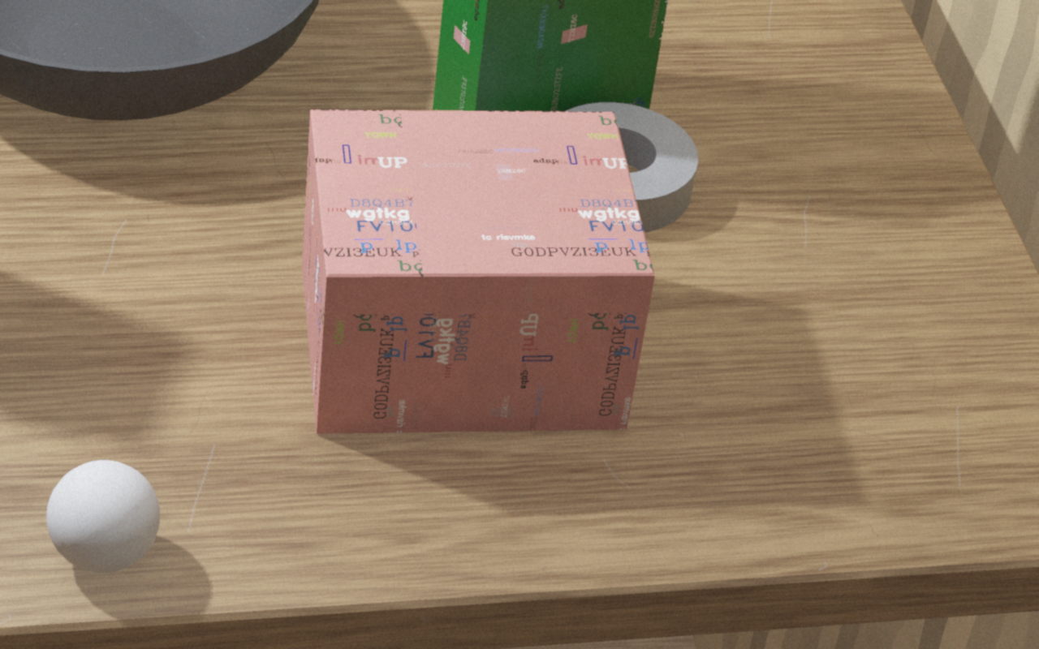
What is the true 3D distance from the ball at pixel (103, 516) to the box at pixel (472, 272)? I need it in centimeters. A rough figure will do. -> 16
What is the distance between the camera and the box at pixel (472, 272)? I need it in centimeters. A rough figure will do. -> 88
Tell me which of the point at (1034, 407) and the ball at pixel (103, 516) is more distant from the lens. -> point at (1034, 407)
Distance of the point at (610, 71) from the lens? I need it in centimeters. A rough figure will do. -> 107
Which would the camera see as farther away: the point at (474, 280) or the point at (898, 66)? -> point at (898, 66)
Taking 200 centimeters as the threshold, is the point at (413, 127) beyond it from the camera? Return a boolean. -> False
